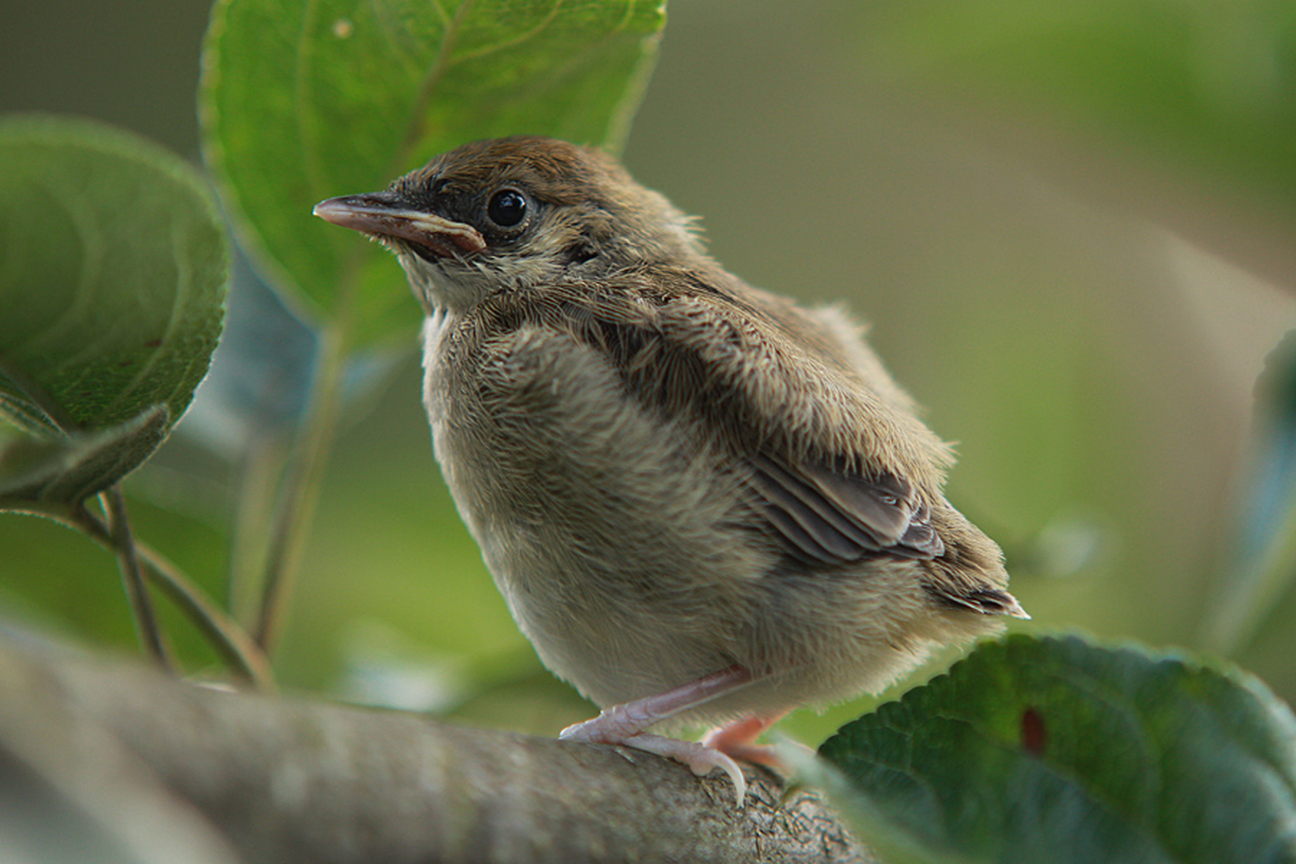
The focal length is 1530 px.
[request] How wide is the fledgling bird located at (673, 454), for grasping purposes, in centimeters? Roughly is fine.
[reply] 4cm
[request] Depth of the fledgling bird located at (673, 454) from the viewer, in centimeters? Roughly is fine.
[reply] 13cm
